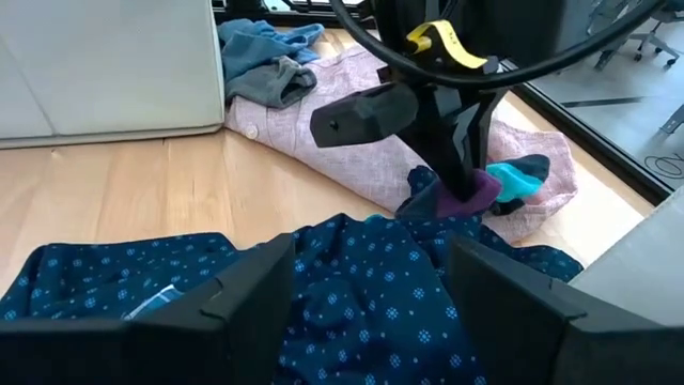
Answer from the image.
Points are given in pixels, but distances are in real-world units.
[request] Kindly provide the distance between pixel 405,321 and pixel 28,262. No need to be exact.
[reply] Around 9 inches, point to point.
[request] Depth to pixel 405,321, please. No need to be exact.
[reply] Pixel 405,321 sits about 6 inches away.
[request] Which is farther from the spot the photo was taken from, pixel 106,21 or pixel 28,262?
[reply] Pixel 106,21, it's more distant.
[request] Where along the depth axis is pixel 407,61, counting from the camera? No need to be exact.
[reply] Maybe 7 inches.
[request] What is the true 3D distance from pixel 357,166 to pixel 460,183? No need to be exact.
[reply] Around 4 inches, point to point.
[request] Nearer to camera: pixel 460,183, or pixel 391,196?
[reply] Pixel 460,183 is closer to the camera.
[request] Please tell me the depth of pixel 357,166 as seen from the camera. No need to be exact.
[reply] Roughly 12 inches.
